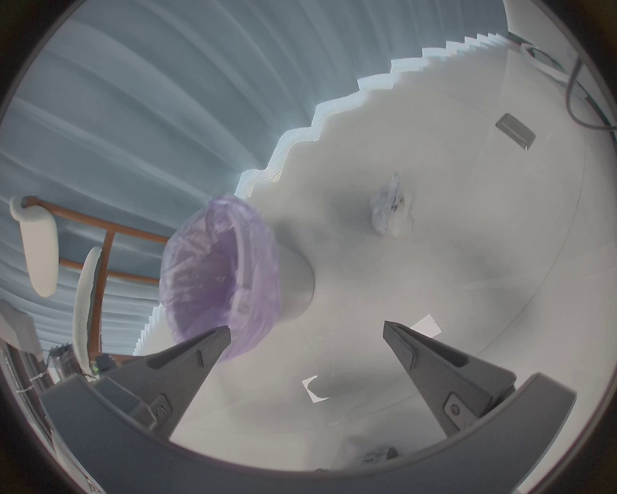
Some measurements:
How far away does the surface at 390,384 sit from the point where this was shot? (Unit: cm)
Approximately 25.4 centimeters.
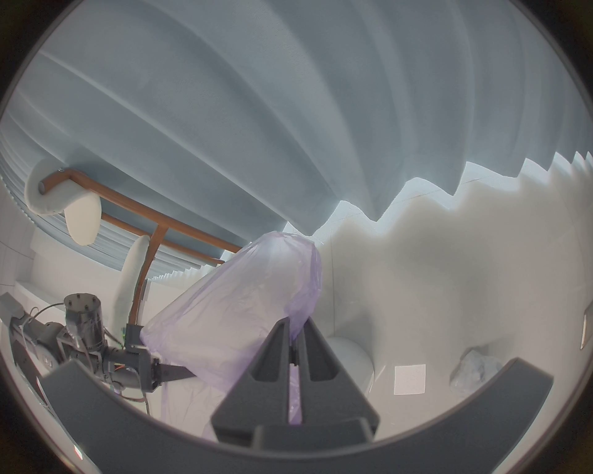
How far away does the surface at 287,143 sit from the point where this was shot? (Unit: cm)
Approximately 30.7 centimeters.
